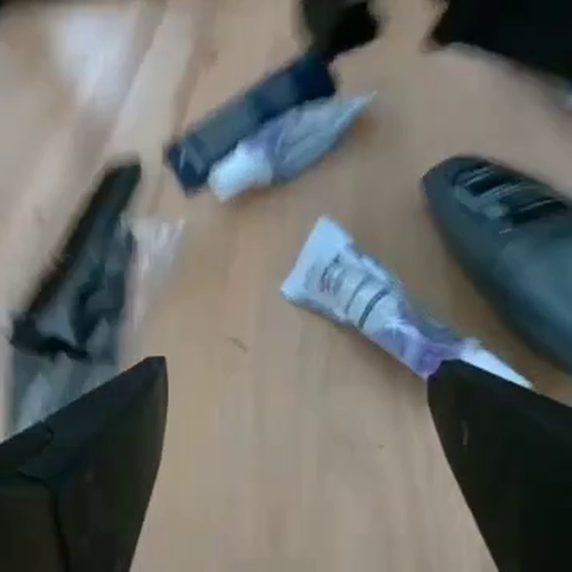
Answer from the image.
To line the gripper up with the white tube at (x=367, y=299), it needs to move 3.1 cm to the right.
The lateral and vertical move bringing the gripper in line with the dark grey bottle at (x=547, y=264) is 8.1 cm to the right and 0.8 cm up.
The in-plane displacement between the gripper axis and the blue-black tube at (x=258, y=116) amounts to 0.6 cm to the left and 4.6 cm up.
The dark grey bottle at (x=547, y=264) has a depth from the camera of 15.8 cm.
